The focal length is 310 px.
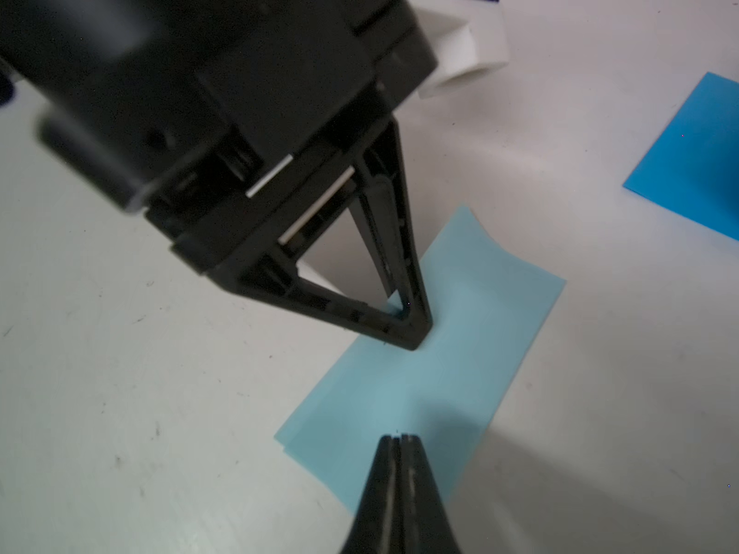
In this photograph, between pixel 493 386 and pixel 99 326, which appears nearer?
pixel 493 386

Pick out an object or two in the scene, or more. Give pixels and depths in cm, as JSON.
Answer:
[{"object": "darker blue folded paper", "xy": [735, 163], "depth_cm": 14.7}]

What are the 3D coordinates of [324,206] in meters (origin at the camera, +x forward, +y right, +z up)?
(0.090, -0.012, 0.019)

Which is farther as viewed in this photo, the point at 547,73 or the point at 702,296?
the point at 547,73

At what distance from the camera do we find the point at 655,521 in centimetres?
9.1

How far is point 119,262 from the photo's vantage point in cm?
19.3

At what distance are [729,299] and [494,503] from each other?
0.413 feet

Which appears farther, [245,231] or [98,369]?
[98,369]

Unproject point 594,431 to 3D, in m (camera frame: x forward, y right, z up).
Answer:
(0.106, 0.081, -0.052)

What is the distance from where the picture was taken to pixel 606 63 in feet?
0.68

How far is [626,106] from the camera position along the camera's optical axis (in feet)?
0.60

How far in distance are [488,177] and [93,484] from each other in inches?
8.81

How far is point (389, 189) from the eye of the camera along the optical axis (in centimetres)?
9.6

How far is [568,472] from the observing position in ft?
0.33

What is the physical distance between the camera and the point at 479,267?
0.482 feet

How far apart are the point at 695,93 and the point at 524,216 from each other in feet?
0.48

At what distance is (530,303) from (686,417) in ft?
0.21

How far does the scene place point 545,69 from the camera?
214 mm
